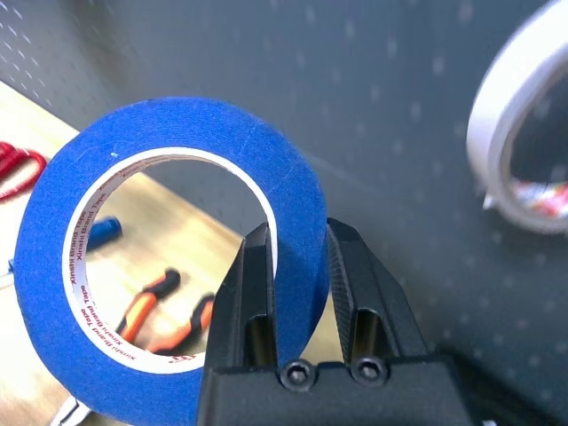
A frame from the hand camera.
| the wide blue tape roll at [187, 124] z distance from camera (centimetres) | 13.0 |
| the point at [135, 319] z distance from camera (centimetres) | 26.8 |
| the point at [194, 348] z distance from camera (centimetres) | 27.2 |
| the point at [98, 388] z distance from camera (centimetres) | 12.1 |
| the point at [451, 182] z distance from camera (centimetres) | 22.9 |
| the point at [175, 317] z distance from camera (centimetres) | 28.1 |
